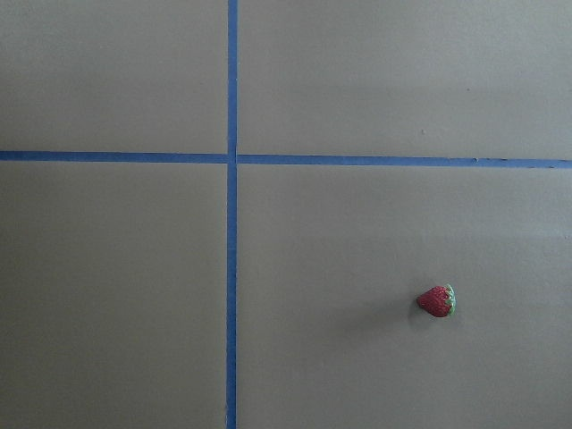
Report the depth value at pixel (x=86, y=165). 0.420 m
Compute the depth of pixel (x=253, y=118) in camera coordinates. 0.437 m
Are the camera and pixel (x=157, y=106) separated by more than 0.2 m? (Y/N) Y
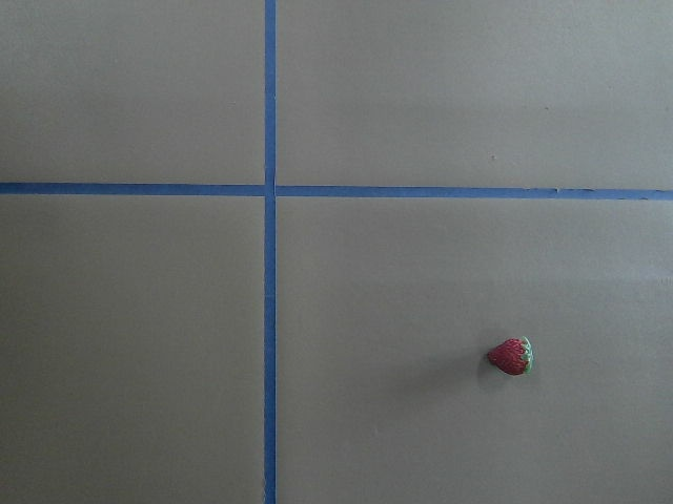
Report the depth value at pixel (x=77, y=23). 0.429 m
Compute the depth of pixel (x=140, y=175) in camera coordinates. 0.426 m
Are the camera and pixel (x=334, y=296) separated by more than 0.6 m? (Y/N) N
